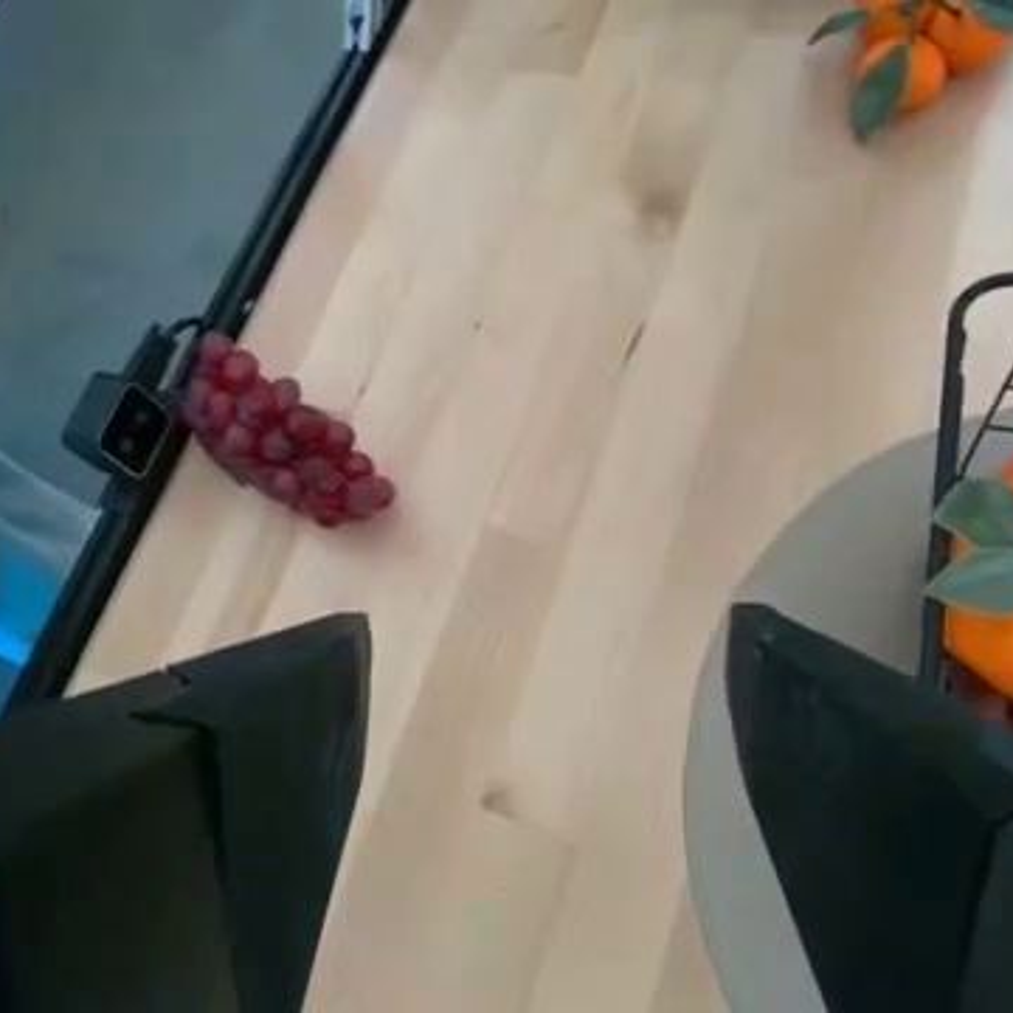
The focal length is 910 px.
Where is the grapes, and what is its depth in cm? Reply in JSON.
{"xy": [279, 431], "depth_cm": 48.2}
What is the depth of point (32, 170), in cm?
218.3
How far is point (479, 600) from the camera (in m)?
0.460
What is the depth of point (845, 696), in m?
0.081
